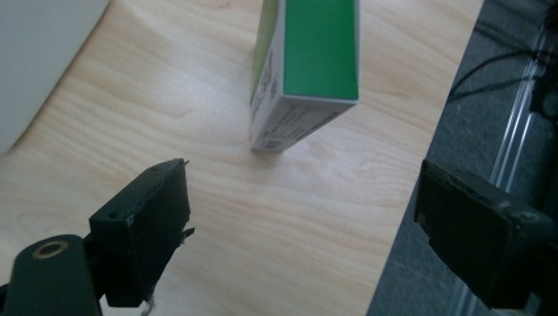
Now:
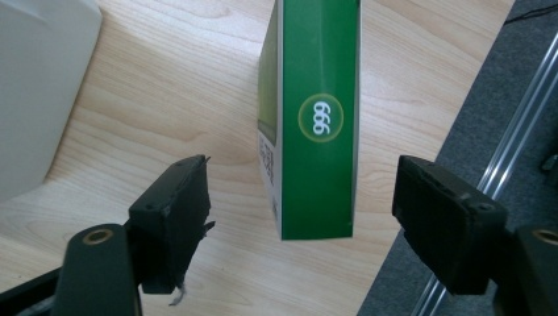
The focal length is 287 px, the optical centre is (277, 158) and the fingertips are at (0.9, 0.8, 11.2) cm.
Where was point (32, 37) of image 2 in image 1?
out of view
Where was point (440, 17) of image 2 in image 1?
[416, 25]
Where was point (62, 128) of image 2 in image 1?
[46, 95]
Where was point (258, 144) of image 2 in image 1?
[250, 116]
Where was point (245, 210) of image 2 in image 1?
[233, 195]
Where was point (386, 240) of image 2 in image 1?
[385, 238]
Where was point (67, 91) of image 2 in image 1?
[63, 54]
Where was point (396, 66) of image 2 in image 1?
[382, 62]
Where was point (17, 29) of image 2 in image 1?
out of view
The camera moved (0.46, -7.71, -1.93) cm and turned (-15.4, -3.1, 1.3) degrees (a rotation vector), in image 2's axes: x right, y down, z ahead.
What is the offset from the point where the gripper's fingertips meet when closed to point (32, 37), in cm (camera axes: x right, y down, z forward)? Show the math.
Same point in image 1: out of view, so can't triangulate
Depth by eye ≈ 15.3 cm
Right of the camera = (x - centre x) × depth / focal length = (32 - 277) × 15.3 / 287 = -13.1 cm
Down from the camera = (y - centre y) × depth / focal length = (37 - 158) × 15.3 / 287 = -6.5 cm
Offset = (right, down, depth) - fingertips = (-13.1, -6.5, 15.3) - (0.9, 0.8, 11.2) = (-14.0, -7.3, 4.1) cm
Between the fingers? no
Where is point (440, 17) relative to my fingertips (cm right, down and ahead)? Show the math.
Same point in image 1: (416, 25)
Lens distortion: small
Corrected for the turn = (416, 25) rotated by (15.4, 3.1, -1.3) degrees = (461, -96)
Disparity in y = -96 - 17 = -113 px
Pixels from centre = -96 - 158 = -254 px
Depth = (focal length × move down - pixels from centre × move ahead) / disparity = (287 × (-7.71) - (-254) × (-1.93)) / (-113) = (-2212.77 - 490.22) / (-113) = -2702.99 / (-113) = 23.9 cm
Right of the camera ≈ 13.7 cm
Down from the camera ≈ -11.9 cm
Offset = (right, down, depth) - fingertips = (13.7, -11.9, 23.9) - (0.9, 0.8, 11.2) = (12.8, -12.7, 12.7) cm
Between the fingers? no
